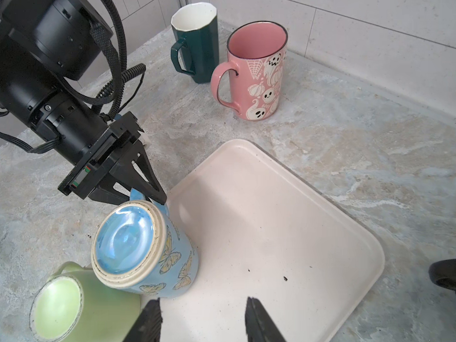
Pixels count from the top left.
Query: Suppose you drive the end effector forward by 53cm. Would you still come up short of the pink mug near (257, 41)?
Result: No
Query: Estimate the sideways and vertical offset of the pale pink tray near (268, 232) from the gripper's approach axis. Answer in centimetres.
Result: Move the gripper 9.7cm right and 10.5cm down.
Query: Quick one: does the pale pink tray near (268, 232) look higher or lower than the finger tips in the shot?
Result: The pale pink tray near (268, 232) is higher in the shot.
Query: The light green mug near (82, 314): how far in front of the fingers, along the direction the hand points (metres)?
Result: 0.075m along the approach axis.
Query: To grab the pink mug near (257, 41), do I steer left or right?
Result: For the pink mug near (257, 41), it's right.
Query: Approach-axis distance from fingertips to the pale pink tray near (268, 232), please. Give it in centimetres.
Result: The pale pink tray near (268, 232): 18.6cm.
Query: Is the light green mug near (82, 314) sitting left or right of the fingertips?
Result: Left, that's it.
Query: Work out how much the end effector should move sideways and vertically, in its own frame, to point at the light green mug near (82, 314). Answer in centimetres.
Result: Move the gripper 11.2cm left and 10.7cm down.
